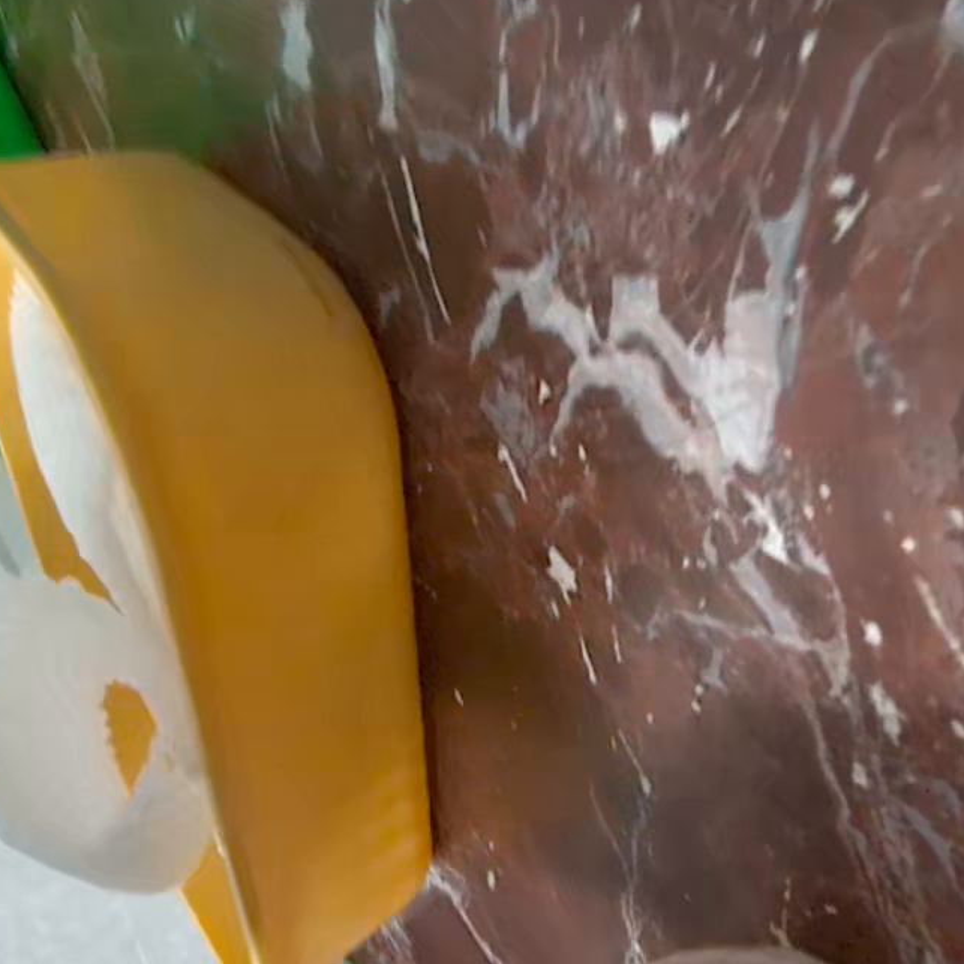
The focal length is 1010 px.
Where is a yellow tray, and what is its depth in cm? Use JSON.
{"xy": [210, 318], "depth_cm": 21.2}
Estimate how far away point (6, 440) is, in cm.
32.8
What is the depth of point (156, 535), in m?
0.198
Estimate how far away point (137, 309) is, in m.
0.204
